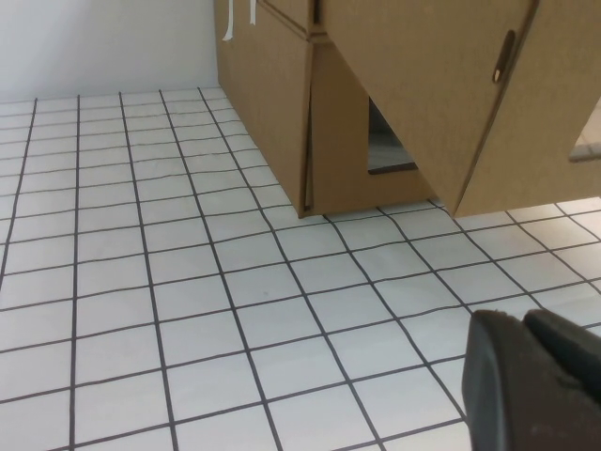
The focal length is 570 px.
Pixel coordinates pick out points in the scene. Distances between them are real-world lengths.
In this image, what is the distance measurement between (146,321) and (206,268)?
63 millimetres

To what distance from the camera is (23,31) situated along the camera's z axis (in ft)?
2.024

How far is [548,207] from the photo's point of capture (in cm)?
47.5

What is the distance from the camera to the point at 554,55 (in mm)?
205

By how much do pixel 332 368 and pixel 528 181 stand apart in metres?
0.145

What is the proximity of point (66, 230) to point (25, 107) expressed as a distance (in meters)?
0.276

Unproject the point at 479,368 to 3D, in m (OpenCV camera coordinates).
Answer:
(0.034, 0.025, 0.107)

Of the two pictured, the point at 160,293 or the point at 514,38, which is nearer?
the point at 514,38

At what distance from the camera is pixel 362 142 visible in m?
0.425

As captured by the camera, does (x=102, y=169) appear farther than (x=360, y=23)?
Yes

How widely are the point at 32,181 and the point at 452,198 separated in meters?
0.382

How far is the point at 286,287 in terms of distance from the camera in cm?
37.8

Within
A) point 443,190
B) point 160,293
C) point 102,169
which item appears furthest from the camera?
point 102,169

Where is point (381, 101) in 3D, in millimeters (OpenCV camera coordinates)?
(46, -69, 302)

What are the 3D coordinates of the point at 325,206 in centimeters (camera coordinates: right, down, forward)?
(2.4, -2.1, 44.6)

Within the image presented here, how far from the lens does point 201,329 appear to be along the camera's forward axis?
0.343m

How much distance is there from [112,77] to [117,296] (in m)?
0.388

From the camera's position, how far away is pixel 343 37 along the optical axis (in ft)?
1.113

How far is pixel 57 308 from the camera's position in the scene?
1.165ft

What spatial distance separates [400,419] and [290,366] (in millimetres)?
66

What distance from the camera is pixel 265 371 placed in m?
0.316

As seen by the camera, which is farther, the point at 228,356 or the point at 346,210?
the point at 346,210

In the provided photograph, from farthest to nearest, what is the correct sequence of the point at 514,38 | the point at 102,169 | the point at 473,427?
the point at 102,169
the point at 514,38
the point at 473,427
